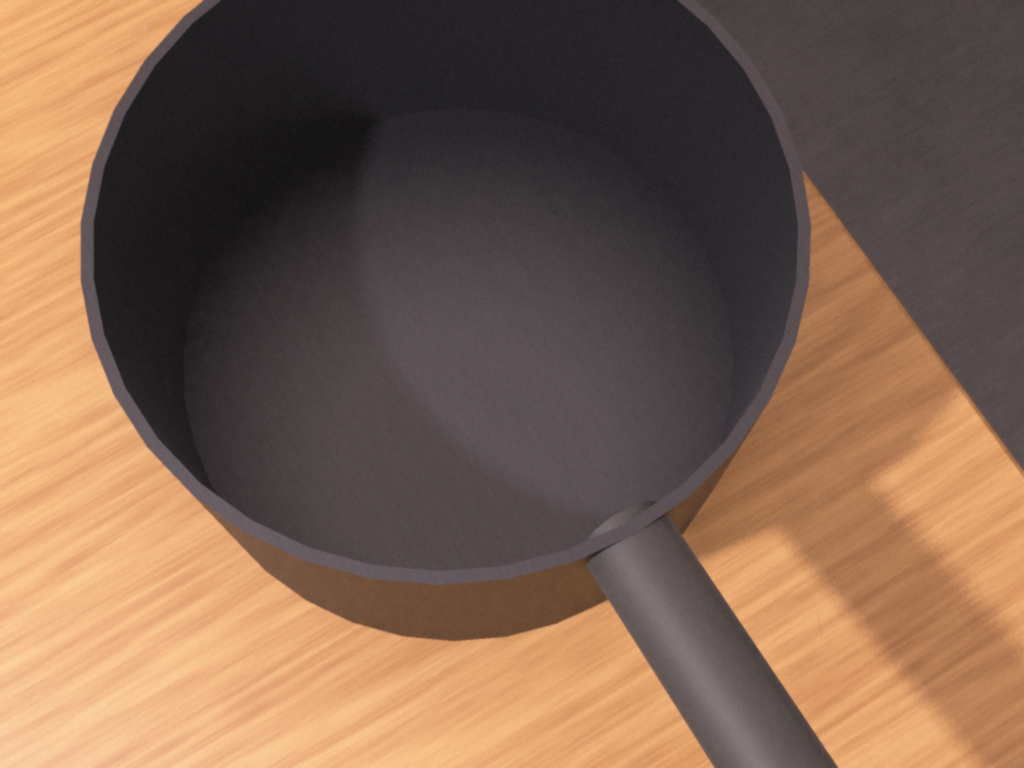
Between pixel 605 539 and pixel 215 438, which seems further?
pixel 215 438

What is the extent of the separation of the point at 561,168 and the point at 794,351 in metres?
0.09

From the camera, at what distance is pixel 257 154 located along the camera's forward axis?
442 millimetres

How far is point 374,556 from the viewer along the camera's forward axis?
42.3 centimetres

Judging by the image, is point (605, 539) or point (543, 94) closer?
point (605, 539)

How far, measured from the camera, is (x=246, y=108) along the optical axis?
41.9cm

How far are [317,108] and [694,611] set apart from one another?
0.658ft

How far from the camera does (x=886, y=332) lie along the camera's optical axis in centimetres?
44.8

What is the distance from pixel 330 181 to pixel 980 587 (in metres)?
0.22

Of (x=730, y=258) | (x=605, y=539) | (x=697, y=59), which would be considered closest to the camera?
(x=605, y=539)

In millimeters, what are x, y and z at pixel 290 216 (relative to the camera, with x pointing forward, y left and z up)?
(455, 66, 50)

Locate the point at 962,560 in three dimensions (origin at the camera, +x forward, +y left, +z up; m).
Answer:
(0.427, -0.126, -0.049)

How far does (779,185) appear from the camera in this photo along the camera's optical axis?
370 mm

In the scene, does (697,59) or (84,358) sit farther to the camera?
(84,358)

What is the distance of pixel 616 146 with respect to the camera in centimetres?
45.7

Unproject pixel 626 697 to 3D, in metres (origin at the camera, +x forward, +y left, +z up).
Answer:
(0.415, -0.031, -0.085)

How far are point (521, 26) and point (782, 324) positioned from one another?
0.12m

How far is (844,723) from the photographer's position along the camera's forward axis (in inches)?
16.26

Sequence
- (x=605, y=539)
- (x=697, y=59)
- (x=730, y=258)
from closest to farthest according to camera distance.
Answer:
(x=605, y=539), (x=697, y=59), (x=730, y=258)

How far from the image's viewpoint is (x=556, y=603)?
0.38 m

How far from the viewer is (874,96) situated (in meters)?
1.23

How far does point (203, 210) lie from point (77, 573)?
107 millimetres

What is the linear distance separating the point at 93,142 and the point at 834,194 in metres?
0.83
